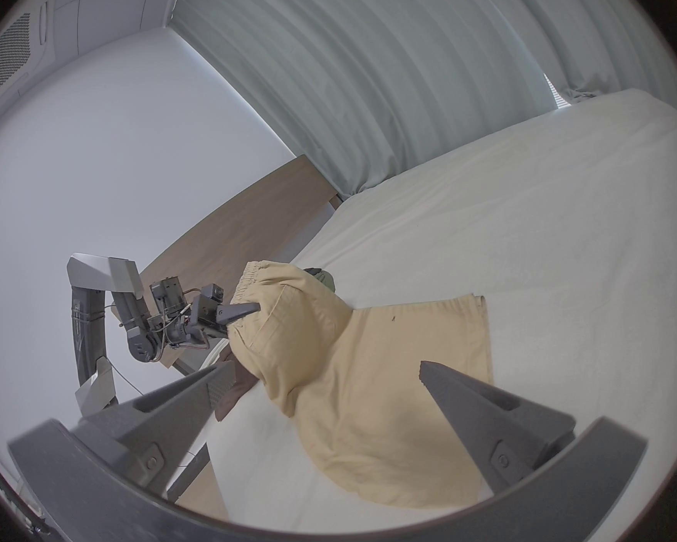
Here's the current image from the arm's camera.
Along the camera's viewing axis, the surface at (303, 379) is 0.30 metres out.
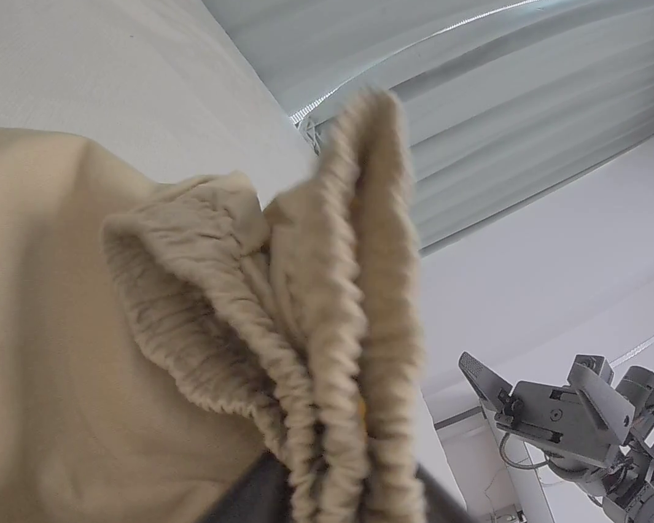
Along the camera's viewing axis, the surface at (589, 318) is 1.99 metres out.
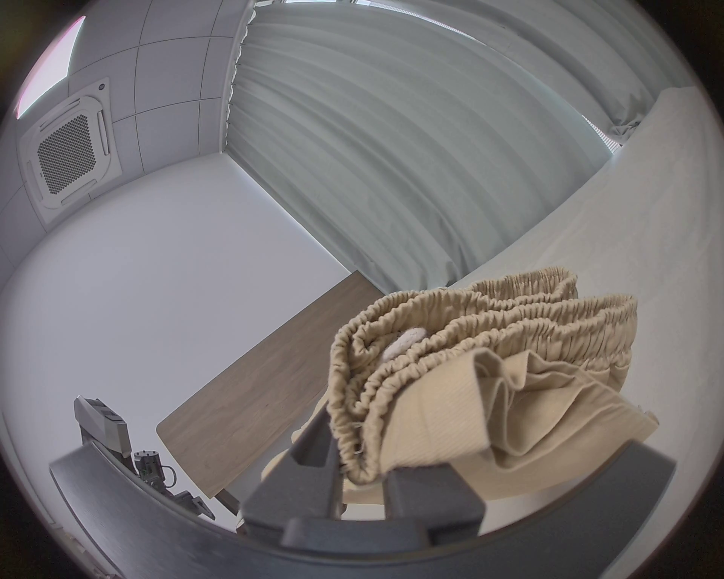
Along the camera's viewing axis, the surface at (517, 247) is 0.64 metres out.
